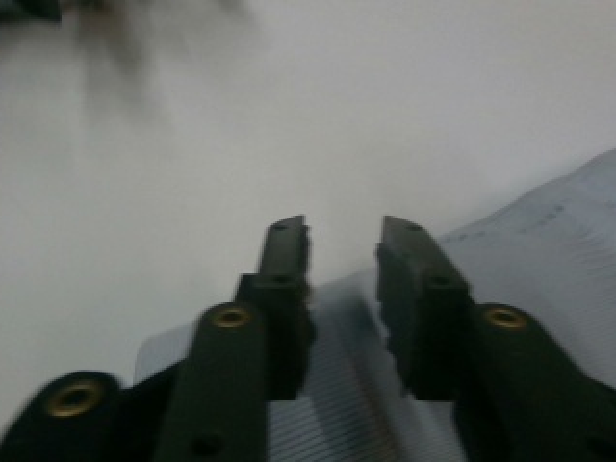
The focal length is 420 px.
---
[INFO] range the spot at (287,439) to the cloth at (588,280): 11.4 centimetres
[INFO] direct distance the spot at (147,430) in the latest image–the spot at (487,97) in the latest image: 24.0 centimetres
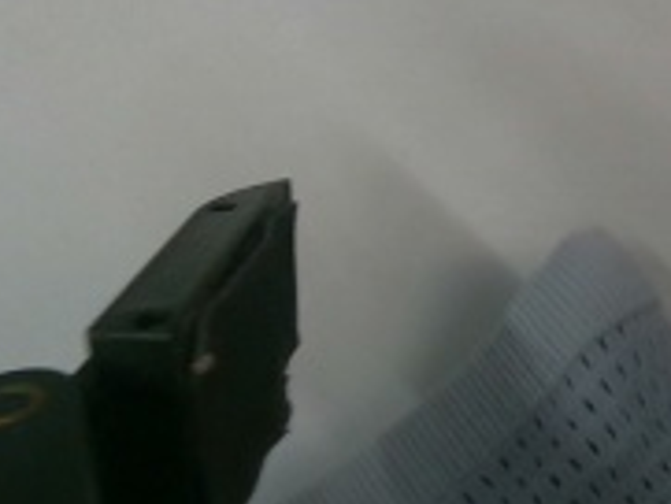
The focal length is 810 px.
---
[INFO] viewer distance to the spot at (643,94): 13.8 centimetres
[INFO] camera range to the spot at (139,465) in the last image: 7.3 centimetres
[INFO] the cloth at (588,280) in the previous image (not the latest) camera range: 14.3 centimetres
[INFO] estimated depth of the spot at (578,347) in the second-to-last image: 12.6 centimetres
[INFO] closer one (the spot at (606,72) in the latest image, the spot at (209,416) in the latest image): The spot at (209,416) in the latest image
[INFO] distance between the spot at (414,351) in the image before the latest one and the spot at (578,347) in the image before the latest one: 7.9 centimetres
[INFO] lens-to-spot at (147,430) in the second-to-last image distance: 6.2 centimetres
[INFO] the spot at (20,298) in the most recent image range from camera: 15.2 centimetres
